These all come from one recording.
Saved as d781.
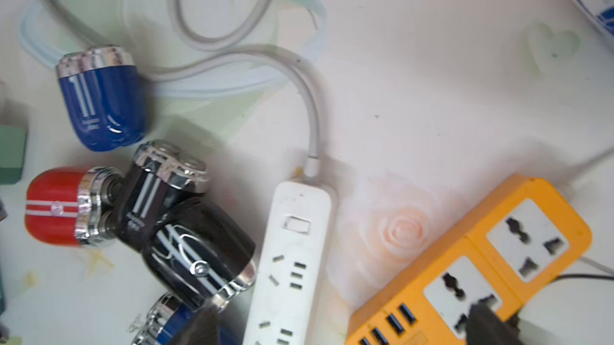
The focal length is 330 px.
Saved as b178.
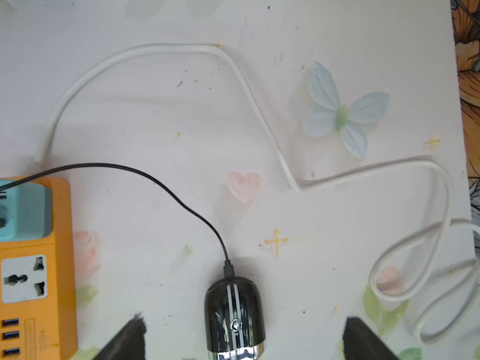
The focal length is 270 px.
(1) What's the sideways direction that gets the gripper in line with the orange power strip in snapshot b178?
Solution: left
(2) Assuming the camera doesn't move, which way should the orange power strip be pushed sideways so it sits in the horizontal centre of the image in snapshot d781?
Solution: left
